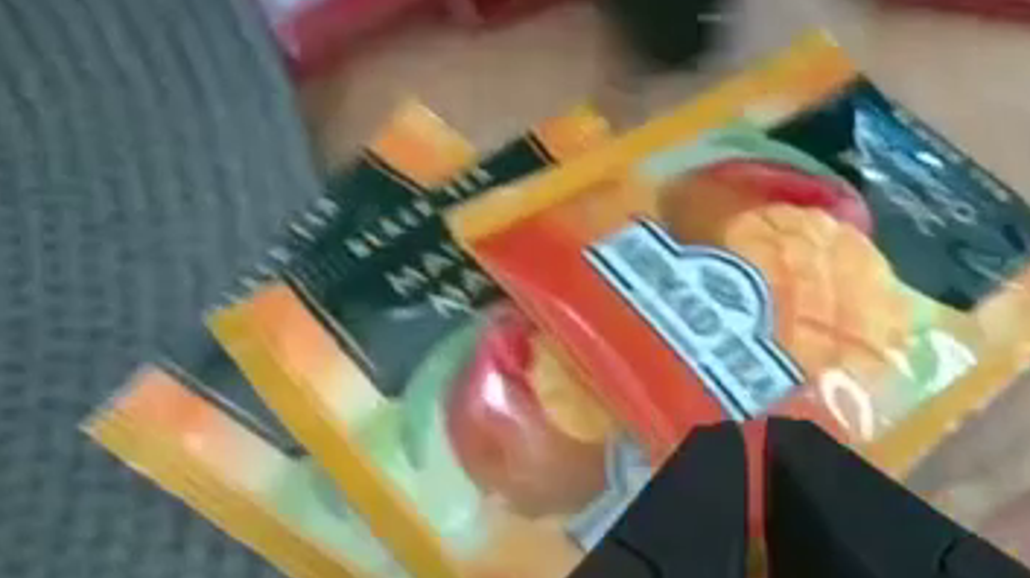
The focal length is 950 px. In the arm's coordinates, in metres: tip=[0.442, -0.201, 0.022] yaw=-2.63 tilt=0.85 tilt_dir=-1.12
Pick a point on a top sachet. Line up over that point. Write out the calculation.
Top sachet: pixel (798, 299)
Spot straight below the gripper: (724, 494)
Gap right in the image ~ 0.010 m
Gap up in the image ~ 0.026 m
Image right, in the arm's axes = (cos(yaw), sin(yaw)) = (cos(-2.63), sin(-2.63)) = (-0.872, -0.490)
Image up, in the arm's axes = (-sin(yaw), cos(yaw)) = (0.490, -0.872)
Move = gap right * image right + gap up * image up = 0.010 * (-0.872, -0.490) + 0.026 * (0.490, -0.872) = (0.004, -0.028) m
Target = tip + move = (0.442, -0.201) + (0.004, -0.028) = (0.446, -0.229) m
Length of the move = sqrt(0.004**2 + (-0.028)**2) = 0.028 m
Lined up to begin with (within 0.02 m)? 0.028 >= 0.02, so no
